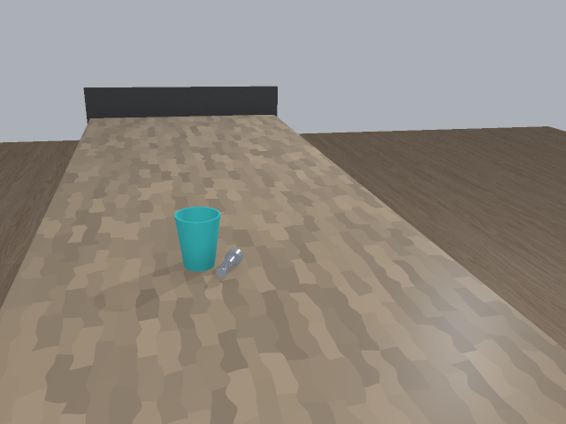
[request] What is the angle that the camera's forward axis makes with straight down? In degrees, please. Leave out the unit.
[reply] 69
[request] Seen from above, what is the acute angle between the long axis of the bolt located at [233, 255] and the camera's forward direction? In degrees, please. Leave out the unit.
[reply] 14
